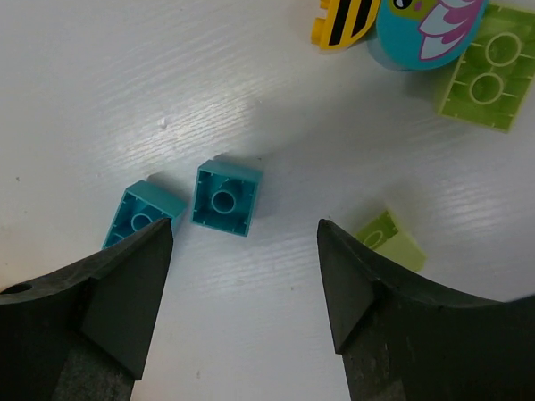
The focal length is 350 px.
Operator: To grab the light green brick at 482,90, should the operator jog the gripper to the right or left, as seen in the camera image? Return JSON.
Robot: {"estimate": "right"}
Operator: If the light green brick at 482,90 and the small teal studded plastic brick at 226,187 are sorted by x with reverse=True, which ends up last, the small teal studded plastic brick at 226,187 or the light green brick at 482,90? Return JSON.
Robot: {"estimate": "the small teal studded plastic brick"}
